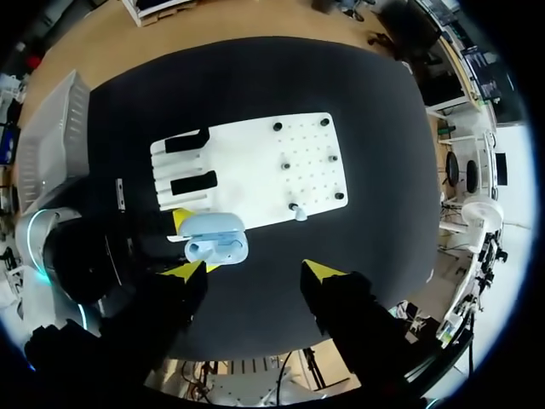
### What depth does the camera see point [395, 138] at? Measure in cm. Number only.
29.0

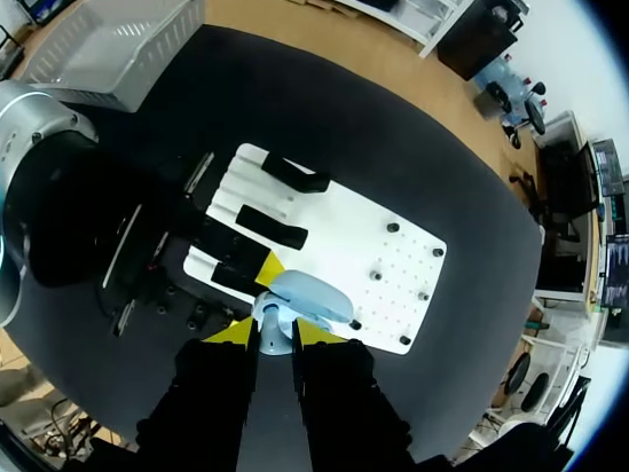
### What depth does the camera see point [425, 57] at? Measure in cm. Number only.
131.5

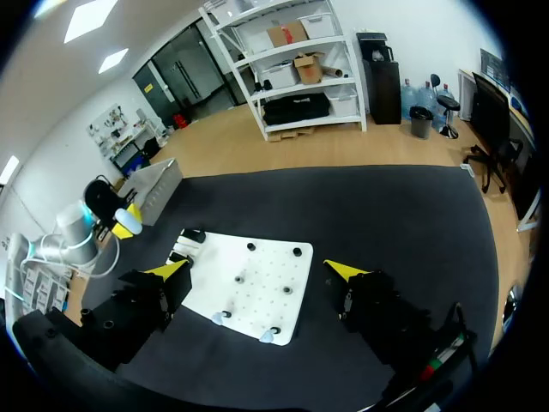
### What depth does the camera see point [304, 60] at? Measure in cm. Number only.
117.8

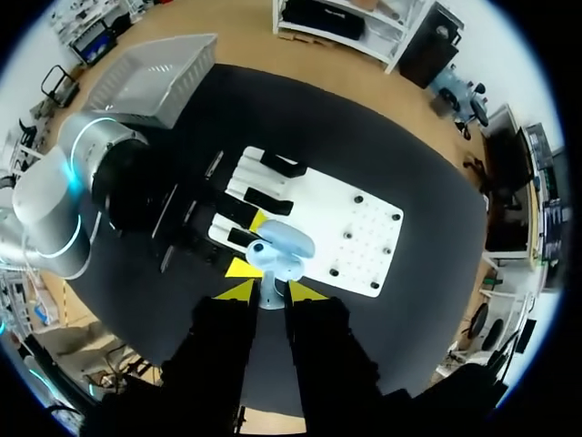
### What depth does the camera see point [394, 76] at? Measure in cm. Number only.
123.0

